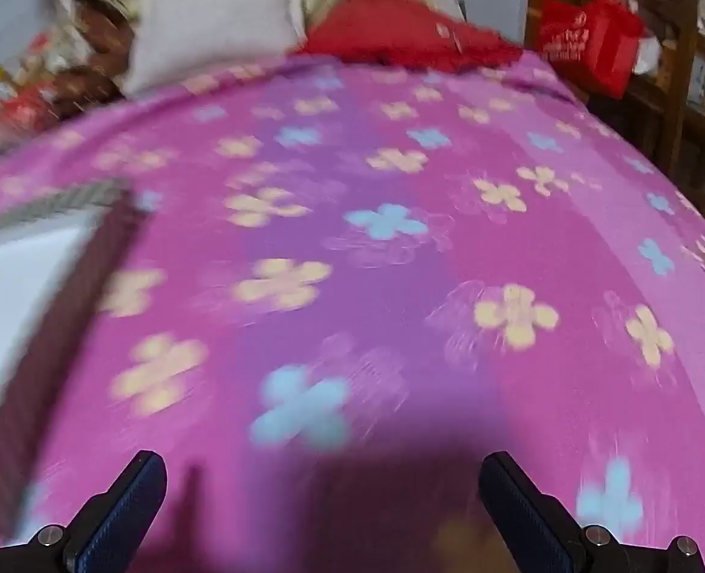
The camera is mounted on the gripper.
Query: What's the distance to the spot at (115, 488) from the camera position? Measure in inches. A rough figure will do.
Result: Depth: 3 inches.
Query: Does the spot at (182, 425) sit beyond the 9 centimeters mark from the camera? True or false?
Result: True.
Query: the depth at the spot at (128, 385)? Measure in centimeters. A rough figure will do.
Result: Roughly 14 centimeters.
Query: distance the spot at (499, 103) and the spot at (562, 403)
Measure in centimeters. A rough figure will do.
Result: approx 39 centimeters
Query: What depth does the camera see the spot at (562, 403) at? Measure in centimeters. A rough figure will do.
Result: I'd say 14 centimeters.
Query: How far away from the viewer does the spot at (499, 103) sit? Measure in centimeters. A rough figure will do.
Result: That's 39 centimeters.
